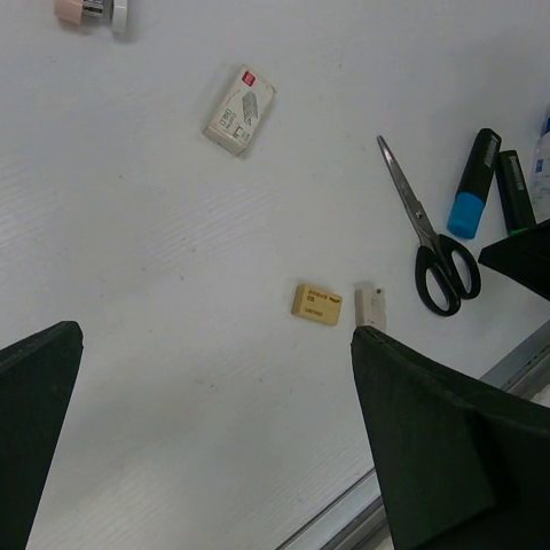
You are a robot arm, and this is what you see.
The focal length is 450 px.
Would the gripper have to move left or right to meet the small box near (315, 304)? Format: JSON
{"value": "right"}
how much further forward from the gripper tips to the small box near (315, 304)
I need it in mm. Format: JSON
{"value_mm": 105}
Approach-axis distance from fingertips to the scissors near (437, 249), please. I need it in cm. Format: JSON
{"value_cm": 17.2}
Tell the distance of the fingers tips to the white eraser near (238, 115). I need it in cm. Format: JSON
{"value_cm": 19.6}
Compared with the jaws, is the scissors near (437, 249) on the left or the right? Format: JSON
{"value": "right"}
